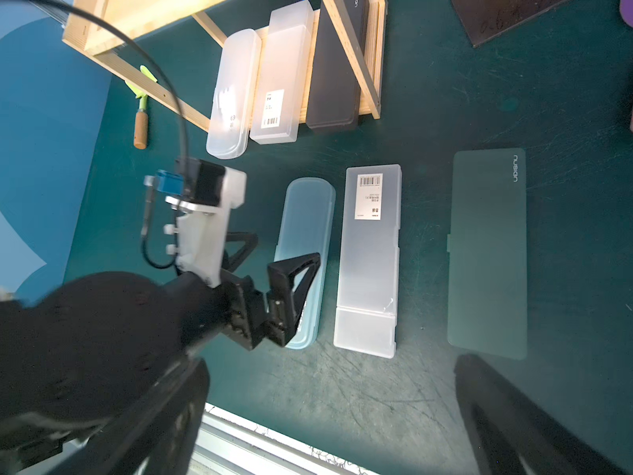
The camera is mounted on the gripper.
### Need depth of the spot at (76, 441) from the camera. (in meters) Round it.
0.15 meters.

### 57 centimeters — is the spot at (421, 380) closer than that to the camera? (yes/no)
Yes.

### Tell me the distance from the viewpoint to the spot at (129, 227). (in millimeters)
577 millimeters.

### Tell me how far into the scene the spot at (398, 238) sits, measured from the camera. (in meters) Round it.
0.33 meters.

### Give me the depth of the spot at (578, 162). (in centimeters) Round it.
27 centimeters.

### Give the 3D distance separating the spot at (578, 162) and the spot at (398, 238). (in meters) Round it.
0.20 meters.

